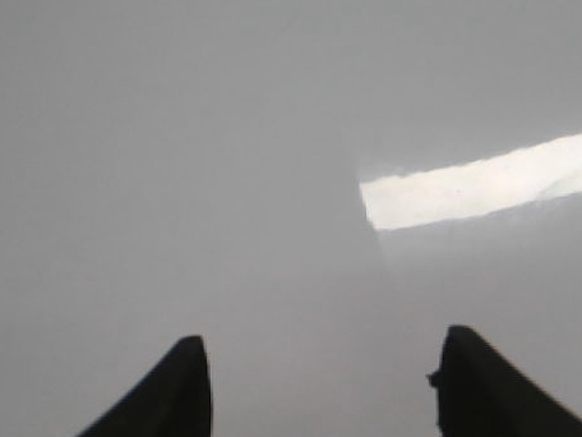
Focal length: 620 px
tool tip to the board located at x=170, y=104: 27 centimeters
